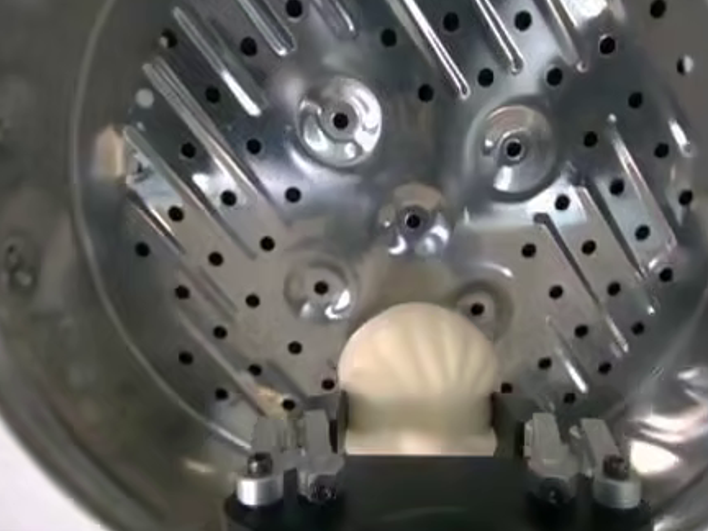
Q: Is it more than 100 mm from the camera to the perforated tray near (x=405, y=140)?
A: yes
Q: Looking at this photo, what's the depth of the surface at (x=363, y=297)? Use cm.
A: about 24.4 cm
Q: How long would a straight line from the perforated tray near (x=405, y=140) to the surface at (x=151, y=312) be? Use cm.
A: about 13.7 cm
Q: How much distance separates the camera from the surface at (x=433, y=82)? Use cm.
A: about 21.3 cm
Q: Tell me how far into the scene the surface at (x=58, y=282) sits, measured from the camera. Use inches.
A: about 8.6 in
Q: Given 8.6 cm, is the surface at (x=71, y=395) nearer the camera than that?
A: no
